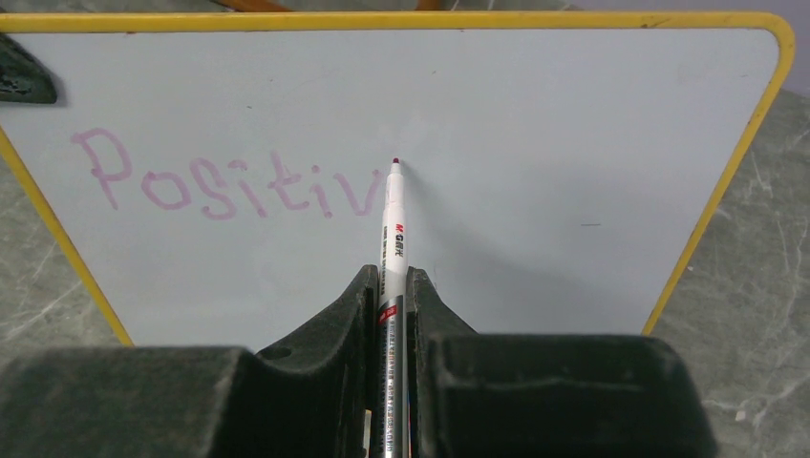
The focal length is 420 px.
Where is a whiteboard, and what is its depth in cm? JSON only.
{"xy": [566, 124], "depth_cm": 19.0}
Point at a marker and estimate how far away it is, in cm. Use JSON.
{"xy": [394, 401], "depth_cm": 10.4}
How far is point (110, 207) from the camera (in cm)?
19.8
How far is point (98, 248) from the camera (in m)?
0.212
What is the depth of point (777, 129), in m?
0.466
